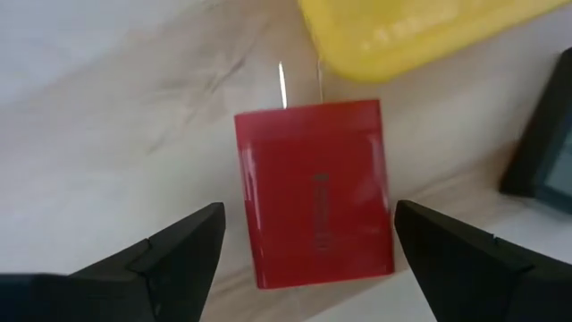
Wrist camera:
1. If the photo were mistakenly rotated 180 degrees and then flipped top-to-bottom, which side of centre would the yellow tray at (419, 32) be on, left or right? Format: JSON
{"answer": "left"}
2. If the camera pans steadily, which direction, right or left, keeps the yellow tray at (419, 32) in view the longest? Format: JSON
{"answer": "right"}
